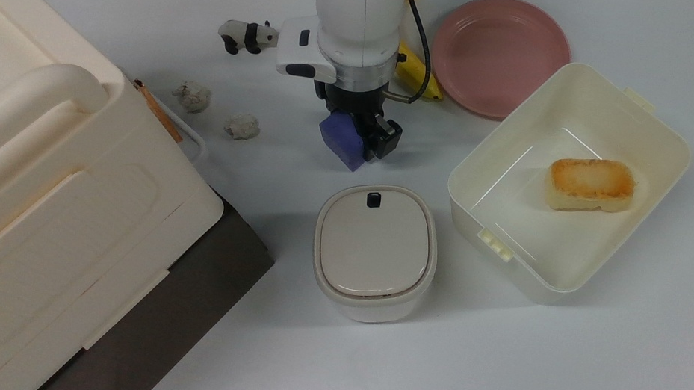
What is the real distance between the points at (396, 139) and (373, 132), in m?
0.037
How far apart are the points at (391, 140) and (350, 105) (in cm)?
7.8
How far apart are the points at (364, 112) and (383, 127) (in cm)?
3.2
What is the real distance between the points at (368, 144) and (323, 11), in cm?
24.1
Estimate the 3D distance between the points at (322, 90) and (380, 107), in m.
0.107
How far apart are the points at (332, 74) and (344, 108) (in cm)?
7.4
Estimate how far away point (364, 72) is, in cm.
69.1
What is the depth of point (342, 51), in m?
0.670
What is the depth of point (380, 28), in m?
0.638
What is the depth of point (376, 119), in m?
0.794
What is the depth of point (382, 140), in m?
0.789
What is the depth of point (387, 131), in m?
0.789
